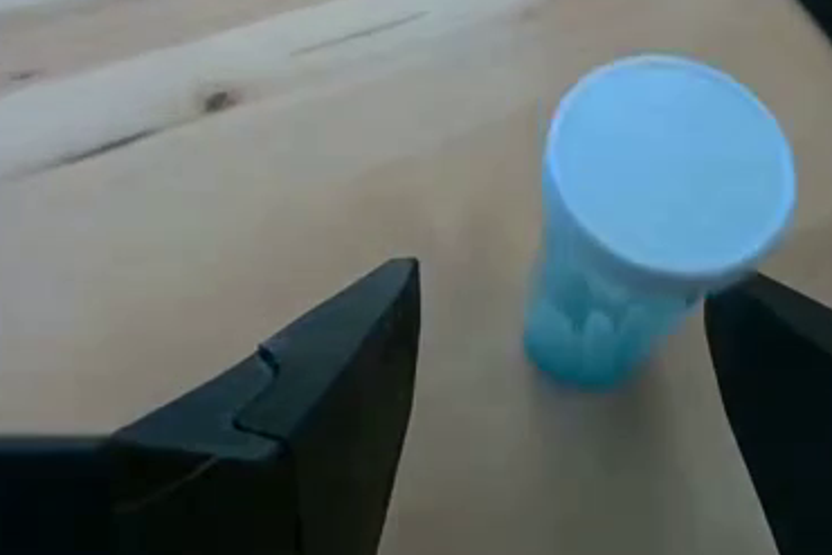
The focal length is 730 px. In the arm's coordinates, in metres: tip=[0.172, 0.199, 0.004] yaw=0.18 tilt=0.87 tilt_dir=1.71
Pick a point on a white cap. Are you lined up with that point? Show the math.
White cap: pixel (668, 176)
Going straight down, the gripper lands at: (578, 297)
Gap right in the image ~ 0.005 m
Gap up in the image ~ -0.001 m
Image right, in the arm's axes = (cos(yaw), sin(yaw)) = (cos(0.18), sin(0.18)) = (0.984, 0.179)
Image up, in the arm's axes = (-sin(yaw), cos(yaw)) = (-0.179, 0.984)
Move = gap right * image right + gap up * image up = 0.005 * (0.984, 0.179) + (-0.001) * (-0.179, 0.984) = (0.005, 0.000) m
Goal = tip + move = (0.172, 0.199) + (0.005, 0.000) = (0.177, 0.199) m
Length of the move = sqrt(0.005**2 + 0.000**2) = 0.005 m
Lined up (within 0.02 m)? 0.005 < 0.02, so yes
